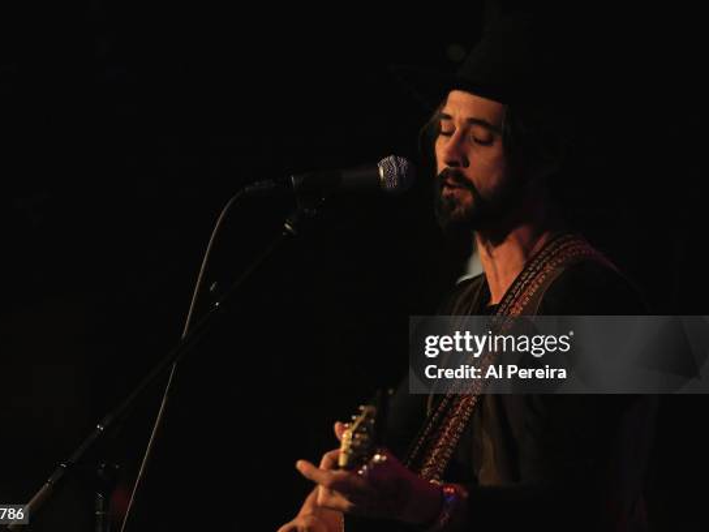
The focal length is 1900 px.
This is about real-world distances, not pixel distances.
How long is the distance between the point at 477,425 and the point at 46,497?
1468 mm

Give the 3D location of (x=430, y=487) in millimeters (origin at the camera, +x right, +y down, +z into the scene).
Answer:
(174, 503, 4322)

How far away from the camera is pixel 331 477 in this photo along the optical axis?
386 cm

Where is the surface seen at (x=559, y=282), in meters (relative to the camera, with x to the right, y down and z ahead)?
(0.56, 0.04, 5.17)

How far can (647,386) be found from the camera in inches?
197

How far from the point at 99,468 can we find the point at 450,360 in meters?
1.67

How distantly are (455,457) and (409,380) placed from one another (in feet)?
2.70

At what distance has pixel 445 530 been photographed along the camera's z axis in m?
4.39

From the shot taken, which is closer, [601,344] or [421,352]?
[601,344]

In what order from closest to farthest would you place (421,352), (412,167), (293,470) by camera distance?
(412,167)
(421,352)
(293,470)

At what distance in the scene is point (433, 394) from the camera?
5702 mm

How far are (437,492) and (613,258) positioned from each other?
2.76 m

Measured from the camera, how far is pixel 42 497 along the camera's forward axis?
4205mm

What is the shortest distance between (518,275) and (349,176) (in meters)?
0.89

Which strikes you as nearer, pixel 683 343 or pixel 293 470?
pixel 683 343

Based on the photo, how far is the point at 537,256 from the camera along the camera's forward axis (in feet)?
17.9

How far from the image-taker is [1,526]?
24.1 ft

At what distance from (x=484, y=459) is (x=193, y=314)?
0.98 m

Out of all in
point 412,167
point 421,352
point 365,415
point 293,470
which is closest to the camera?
point 365,415

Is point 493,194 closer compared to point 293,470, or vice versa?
point 493,194

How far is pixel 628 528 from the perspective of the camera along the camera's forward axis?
5.04 metres

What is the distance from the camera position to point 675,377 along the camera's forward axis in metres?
5.85

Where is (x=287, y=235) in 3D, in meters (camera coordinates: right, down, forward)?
(-0.16, -0.08, 4.65)
